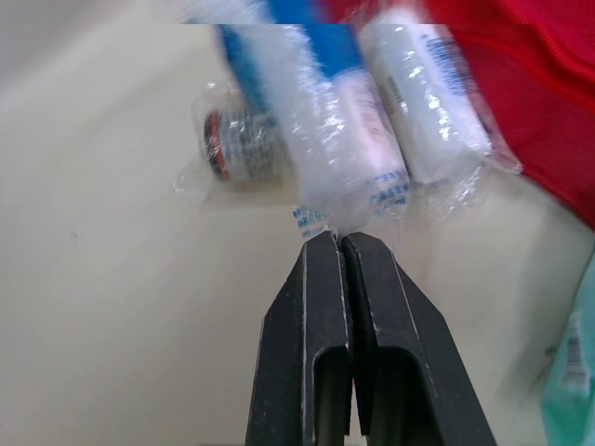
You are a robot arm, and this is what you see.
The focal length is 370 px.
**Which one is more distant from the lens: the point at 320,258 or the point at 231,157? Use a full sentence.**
Of the point at 320,258 and the point at 231,157, the camera is farther from the point at 231,157.

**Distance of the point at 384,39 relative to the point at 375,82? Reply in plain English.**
Straight-line distance, the point at 375,82 to the point at 384,39: 0.02 m.

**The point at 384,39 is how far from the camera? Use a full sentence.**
The point at 384,39 has a depth from the camera of 0.12 m.

